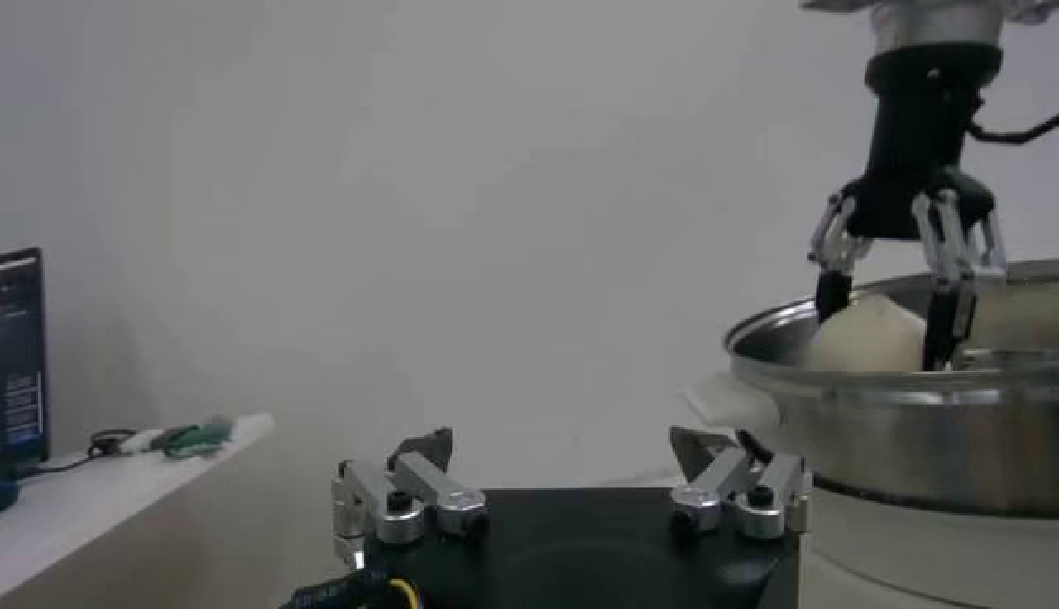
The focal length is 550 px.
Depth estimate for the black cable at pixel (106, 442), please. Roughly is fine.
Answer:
Approx. 58 cm.
